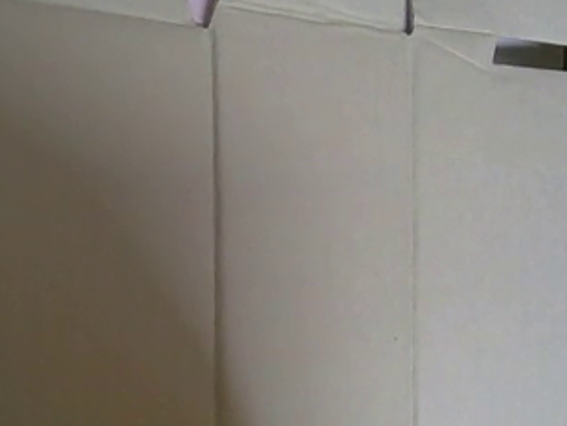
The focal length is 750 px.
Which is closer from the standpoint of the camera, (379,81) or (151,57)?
(151,57)

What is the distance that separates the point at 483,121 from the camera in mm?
131

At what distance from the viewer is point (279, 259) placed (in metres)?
0.10

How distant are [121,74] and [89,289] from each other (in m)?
0.03

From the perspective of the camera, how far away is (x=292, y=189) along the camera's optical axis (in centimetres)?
10.6

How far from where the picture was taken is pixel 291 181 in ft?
0.35

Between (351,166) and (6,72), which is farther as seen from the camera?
(351,166)

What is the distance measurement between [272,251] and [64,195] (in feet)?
0.10

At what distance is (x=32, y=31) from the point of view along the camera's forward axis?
0.08 m

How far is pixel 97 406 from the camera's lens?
0.287 ft

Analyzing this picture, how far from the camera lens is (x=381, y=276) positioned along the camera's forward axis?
4.62 inches

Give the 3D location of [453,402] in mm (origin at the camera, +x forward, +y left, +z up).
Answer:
(126, -29, -32)

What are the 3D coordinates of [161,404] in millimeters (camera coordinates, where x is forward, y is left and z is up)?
(93, 15, -24)

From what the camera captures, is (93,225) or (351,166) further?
(351,166)

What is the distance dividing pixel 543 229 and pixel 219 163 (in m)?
0.07

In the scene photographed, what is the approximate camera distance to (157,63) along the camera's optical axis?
0.09 meters

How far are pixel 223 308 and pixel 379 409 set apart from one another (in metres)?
0.03

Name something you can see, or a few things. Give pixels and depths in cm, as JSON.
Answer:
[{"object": "card", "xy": [509, 302], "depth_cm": 13.4}]
